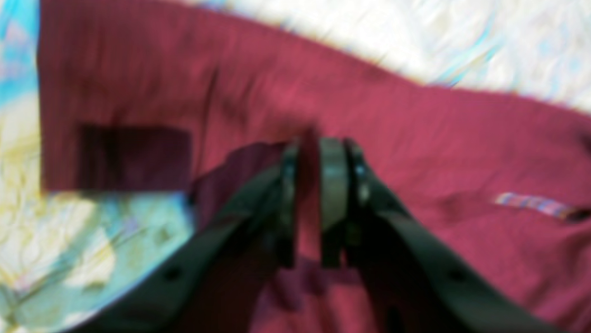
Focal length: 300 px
Point (560,109) and point (560,155): distance (millimeters)? No need to be exact.
Answer: 38
Distance of point (194,323) from the lens (millimeters)? No need to be exact.
Answer: 58
How distant is point (525,66) from point (214,247) (millimeters)? No need to be exact.
Answer: 277
distance from camera to point (560,155) (millimeters)? No need to be exact.
Answer: 228
Find the distance between point (171,239) and point (194,323). [millimeters] No need to be exact.
Answer: 100
Quick one: depth of point (525,66) (millimeters)? No need to be exact.
Answer: 231
